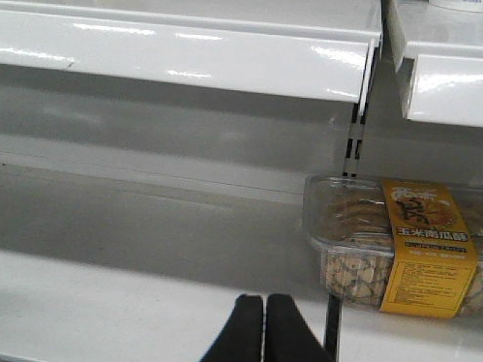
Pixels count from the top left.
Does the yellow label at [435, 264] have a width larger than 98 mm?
no
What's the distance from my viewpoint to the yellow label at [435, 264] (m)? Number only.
0.437
